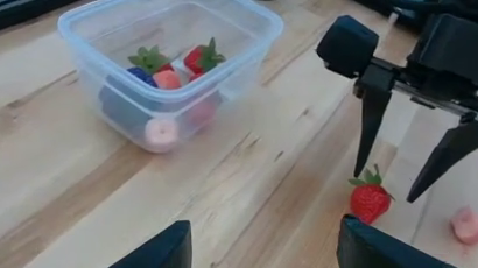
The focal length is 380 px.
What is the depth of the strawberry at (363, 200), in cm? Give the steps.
Actual size: about 3.1 cm
Endpoints: (351, 208), (383, 188)
Size in the image = sqrt((383 - 351)^2 + (208 - 188)^2) = 38 px
Depth = focal length * actual size / size in the image = 380 * 3.1 / 38 = 31.0 cm
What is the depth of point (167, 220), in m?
0.287
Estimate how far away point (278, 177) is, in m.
0.339
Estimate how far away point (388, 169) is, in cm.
37.7
